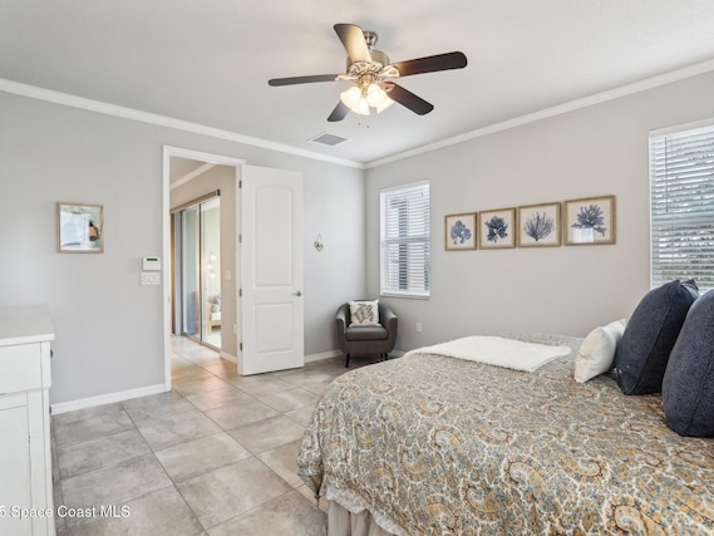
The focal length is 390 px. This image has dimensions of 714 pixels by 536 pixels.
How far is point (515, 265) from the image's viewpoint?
386 cm

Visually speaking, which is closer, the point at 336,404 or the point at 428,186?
the point at 336,404

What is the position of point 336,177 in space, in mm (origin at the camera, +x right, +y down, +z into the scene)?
(-266, -1209, 5254)

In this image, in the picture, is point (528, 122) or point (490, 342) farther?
point (528, 122)

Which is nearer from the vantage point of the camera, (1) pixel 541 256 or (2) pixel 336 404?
(2) pixel 336 404

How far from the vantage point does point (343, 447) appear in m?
1.68

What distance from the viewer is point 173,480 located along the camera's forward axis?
2.26 metres

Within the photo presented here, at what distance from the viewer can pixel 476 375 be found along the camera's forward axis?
5.96 feet

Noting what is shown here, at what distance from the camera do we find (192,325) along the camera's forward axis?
6921 mm

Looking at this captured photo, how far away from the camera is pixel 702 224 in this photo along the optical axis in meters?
2.80

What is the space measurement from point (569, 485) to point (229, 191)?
475cm

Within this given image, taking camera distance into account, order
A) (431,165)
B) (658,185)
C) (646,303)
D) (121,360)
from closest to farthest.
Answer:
1. (646,303)
2. (658,185)
3. (121,360)
4. (431,165)

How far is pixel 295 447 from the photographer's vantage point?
8.66 ft

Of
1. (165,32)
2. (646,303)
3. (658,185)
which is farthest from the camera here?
(658,185)

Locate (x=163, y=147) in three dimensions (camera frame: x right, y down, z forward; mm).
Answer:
(-1870, -1167, 3821)

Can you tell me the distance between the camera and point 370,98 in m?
2.35

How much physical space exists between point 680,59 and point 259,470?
389cm

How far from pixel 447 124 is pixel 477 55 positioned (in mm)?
1313

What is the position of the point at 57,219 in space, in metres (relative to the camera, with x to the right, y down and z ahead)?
(-2.49, -0.41, 3.29)

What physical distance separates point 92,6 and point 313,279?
11.0 feet

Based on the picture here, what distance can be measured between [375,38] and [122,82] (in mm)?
2056

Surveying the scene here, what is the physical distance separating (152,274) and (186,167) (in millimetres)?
2306

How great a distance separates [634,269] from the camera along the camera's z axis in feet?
10.1
